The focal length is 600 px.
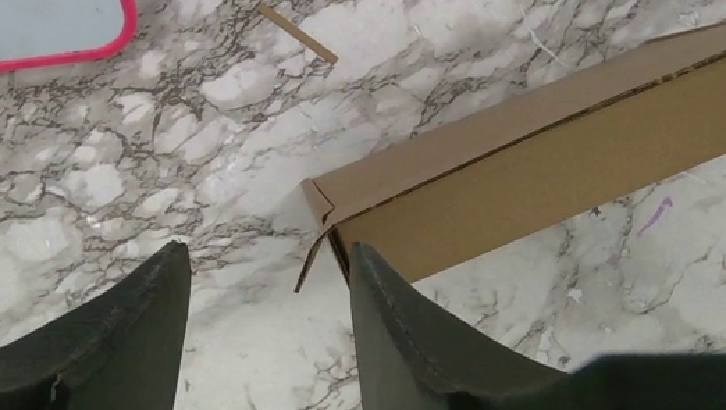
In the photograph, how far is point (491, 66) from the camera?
1.071 feet

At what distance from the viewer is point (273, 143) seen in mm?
315

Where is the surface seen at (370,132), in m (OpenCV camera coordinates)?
(0.003, -0.038, 0.321)

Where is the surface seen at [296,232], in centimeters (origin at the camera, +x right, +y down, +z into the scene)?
(-3.6, 1.5, 32.1)

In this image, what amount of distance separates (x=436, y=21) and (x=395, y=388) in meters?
0.265

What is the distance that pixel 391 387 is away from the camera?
0.091 metres

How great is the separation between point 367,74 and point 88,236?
0.562ft

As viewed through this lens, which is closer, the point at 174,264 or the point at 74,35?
the point at 174,264

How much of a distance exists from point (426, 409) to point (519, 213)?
12.9 cm

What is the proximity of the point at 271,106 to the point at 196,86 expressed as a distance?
4.1cm

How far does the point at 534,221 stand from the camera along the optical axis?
0.192 meters

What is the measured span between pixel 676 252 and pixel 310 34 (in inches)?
9.15

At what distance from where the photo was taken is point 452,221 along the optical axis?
0.182 meters

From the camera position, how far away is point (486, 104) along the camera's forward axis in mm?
328

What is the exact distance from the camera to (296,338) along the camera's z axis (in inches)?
12.84

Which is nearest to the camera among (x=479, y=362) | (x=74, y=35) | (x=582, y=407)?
(x=582, y=407)

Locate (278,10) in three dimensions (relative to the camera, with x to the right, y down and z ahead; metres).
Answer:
(-0.044, -0.102, 0.309)

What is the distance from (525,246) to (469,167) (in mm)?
171

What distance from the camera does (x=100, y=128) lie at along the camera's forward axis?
30.2cm

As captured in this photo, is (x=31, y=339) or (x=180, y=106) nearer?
(x=31, y=339)

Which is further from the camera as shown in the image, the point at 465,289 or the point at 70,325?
the point at 465,289

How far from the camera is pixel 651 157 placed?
197 millimetres

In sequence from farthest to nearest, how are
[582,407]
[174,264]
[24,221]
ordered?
[24,221] > [174,264] > [582,407]
